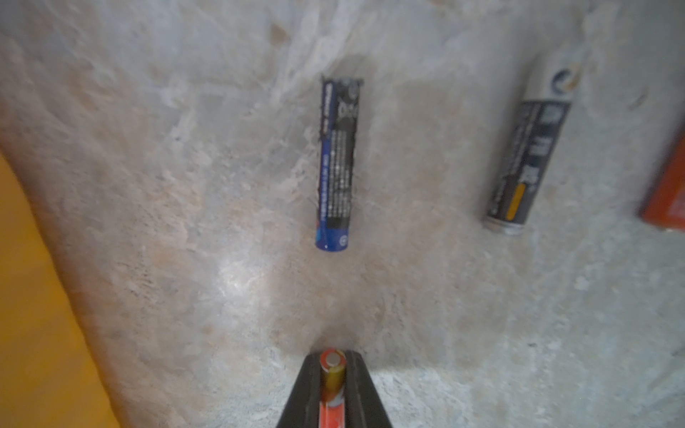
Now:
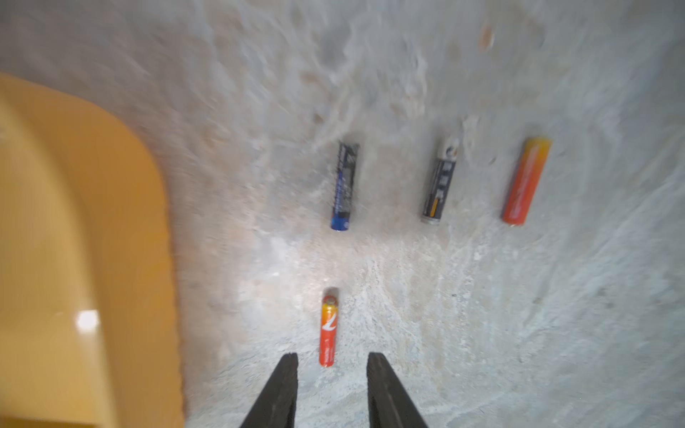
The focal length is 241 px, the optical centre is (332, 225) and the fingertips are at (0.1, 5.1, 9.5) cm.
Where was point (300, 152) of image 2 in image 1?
[251, 107]
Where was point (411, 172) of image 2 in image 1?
[466, 135]
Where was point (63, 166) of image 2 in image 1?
out of view
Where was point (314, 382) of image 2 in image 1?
out of view
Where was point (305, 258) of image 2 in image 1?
[280, 291]
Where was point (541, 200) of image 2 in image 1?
out of view
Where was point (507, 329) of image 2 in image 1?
[619, 393]
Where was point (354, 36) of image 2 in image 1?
out of view
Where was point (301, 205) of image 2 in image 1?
[264, 207]
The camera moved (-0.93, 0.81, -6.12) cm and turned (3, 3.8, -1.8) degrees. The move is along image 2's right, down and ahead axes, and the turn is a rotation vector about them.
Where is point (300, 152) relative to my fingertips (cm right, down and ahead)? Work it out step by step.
Match in image 1: (251, 107)
Lens distortion: small
Without the rotation = (251, 107) rotated by (-3, -3.8, 1.8) degrees = (239, 117)
Disparity in x = 239 - 300 = -61 px
Pixels from centre = 239 - 332 = -93 px
Depth = (focal length * move right - pixels from centre * move ahead) / disparity = (241 * (-0.93) - (-93) * (-6.12)) / (-61) = (-224.13 - 569.16) / (-61) = -793.29 / (-61) = 13.0 cm
Right of the camera ~ -1.7 cm
Down from the camera ~ -3.7 cm
Offset = (right, down, depth) - fingertips = (-1.7, -3.7, 13.0) - (0.1, 5.1, 9.5) = (-1.8, -8.8, 3.5) cm
If I closed now, would that point be between the fingertips? no
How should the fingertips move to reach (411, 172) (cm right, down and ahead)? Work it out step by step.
Match in image 1: (466, 135)
Lens distortion: small
Without the rotation = (466, 135) rotated by (-3, -3.8, 1.8) degrees = (446, 156)
Disparity in x = 446 - 411 = 35 px
Pixels from centre = 446 - 332 = 114 px
Depth = (focal length * move right - pixels from centre * move ahead) / disparity = (241 * (-0.93) - 114 * (-6.12)) / 35 = (-224.13 - (-697.68)) / 35 = 473.55 / 35 = 13.5 cm
Right of the camera ~ 4.4 cm
Down from the camera ~ -2.8 cm
Offset = (right, down, depth) - fingertips = (4.4, -2.8, 13.5) - (0.1, 5.1, 9.5) = (4.3, -7.9, 4.0) cm
If I closed now, would that point be between the fingertips? no
